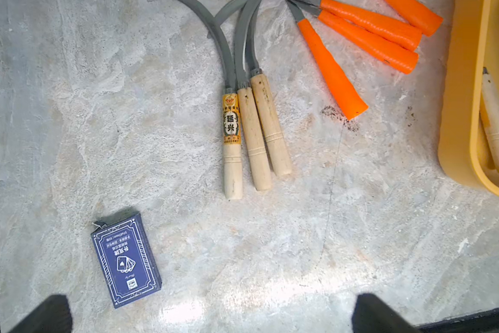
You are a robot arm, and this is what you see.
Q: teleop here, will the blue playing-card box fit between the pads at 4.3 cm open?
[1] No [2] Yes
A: 1
